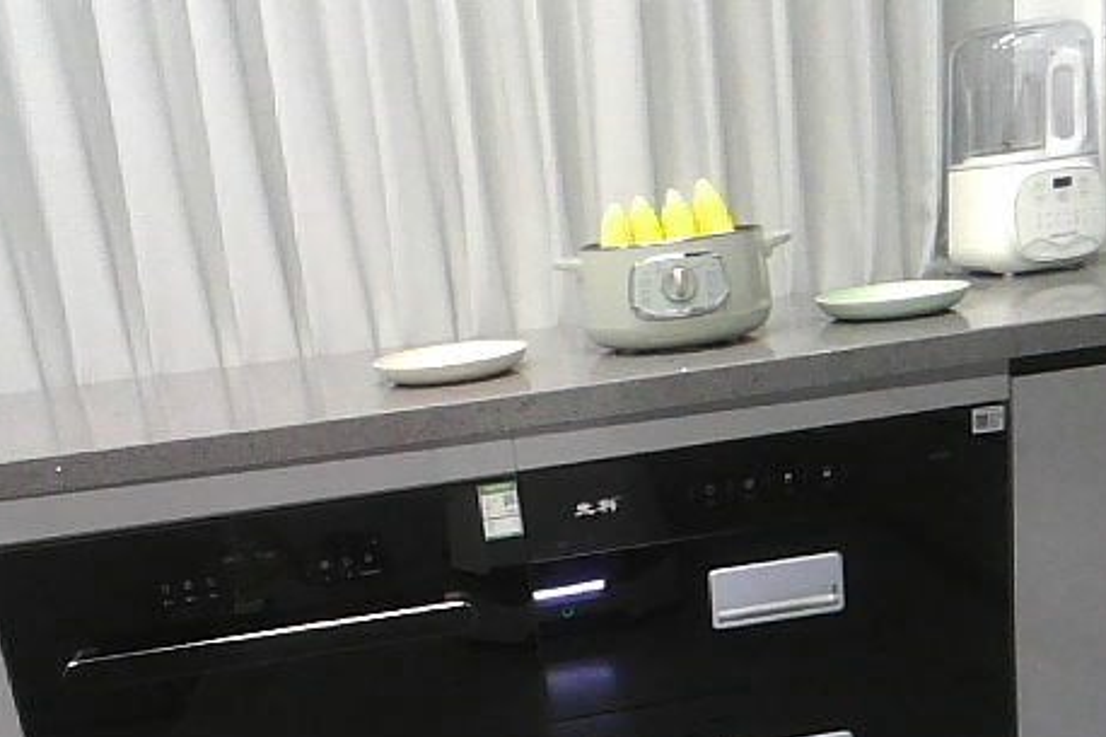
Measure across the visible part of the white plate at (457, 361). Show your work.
Physical size ≈ 17.4 cm
Opposite edges: (380, 371), (522, 354)
Size in pixels = √((522 - 380)² + (371 - 354)²) = 143 px
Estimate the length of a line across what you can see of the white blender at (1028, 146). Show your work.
Physical size ≈ 22.4 cm
Opposite edges: (947, 146), (1095, 146)
Size in pixels = 1095 - 947 = 148 px
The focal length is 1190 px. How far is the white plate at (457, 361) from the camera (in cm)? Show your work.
Distance = focal length · physical size / size in pixels = 1190 · 17.4 / 143 = 144.8 cm
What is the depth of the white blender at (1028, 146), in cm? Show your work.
Distance = focal length · physical size / size in pixels = 1190 · 22.4 / 148 = 180.1 cm
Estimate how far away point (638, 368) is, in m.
1.403
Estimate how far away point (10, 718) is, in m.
1.351
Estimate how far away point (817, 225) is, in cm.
197.6
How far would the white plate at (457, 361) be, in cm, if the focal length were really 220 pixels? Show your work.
Distance = focal length · physical size / size in pixels = 220 · 17.4 / 143 = 26.8 cm
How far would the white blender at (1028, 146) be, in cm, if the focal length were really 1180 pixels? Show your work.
Distance = focal length · physical size / size in pixels = 1180 · 22.4 / 148 = 178.6 cm
